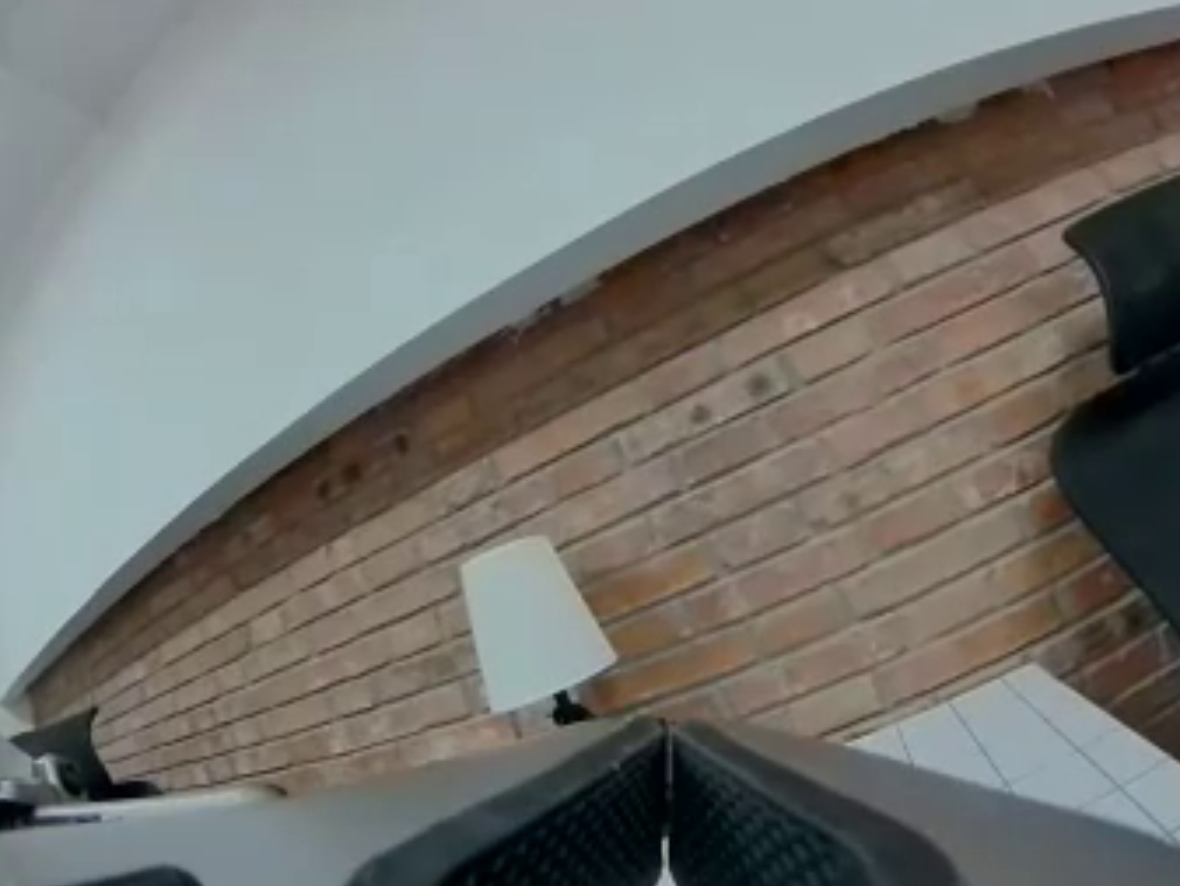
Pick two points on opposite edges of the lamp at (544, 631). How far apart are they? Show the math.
Real span ≈ 13.5 cm
Opposite edges: (478, 647), (594, 620)
Span in the image = sqrt((594 - 478)^2 + (647 - 620)^2) = 119 px
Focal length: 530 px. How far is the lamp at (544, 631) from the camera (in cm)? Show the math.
Depth = focal length * real span / span in the image = 530 * 13.5 / 119 = 60.1 cm
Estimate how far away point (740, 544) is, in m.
0.662
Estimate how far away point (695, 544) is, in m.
0.676
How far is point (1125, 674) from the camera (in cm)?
52.4
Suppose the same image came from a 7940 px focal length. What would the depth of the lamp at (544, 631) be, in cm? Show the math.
Depth = focal length * real span / span in the image = 7940 * 13.5 / 119 = 900.8 cm
